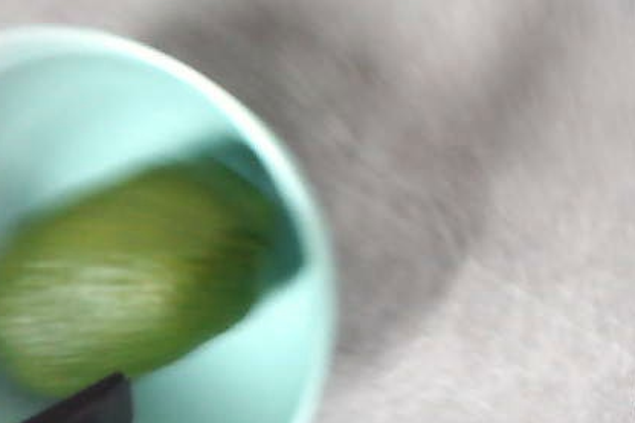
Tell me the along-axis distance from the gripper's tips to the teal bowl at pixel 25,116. 7.4cm
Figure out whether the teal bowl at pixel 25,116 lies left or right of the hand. left
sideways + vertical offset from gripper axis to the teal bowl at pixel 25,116 left: 9.4cm and up: 3.4cm
